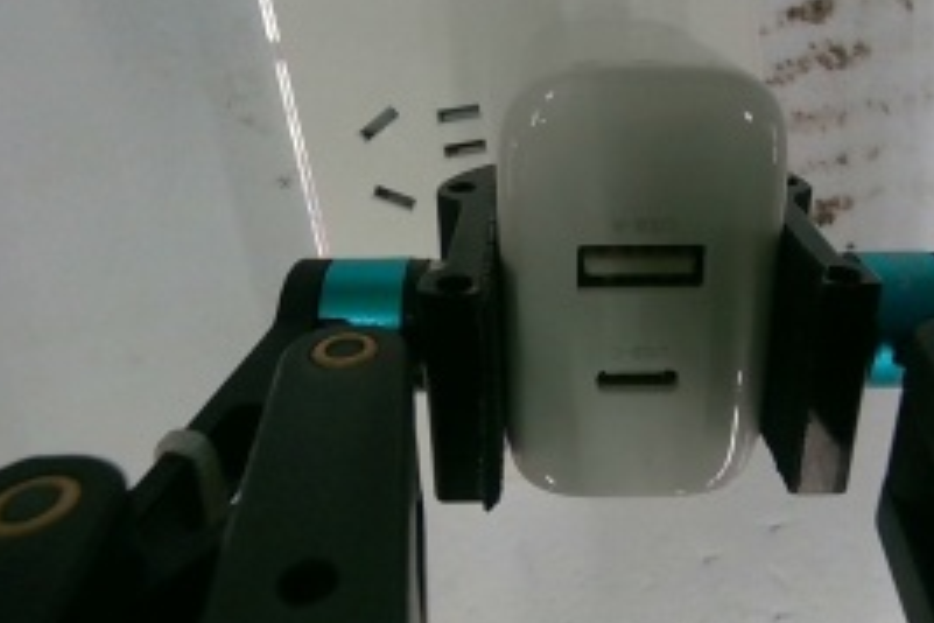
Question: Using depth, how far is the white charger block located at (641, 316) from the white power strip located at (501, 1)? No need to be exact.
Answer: approximately 68 mm

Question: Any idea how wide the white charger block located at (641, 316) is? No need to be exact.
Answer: approximately 32 mm

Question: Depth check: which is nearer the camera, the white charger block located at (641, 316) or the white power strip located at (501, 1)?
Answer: the white charger block

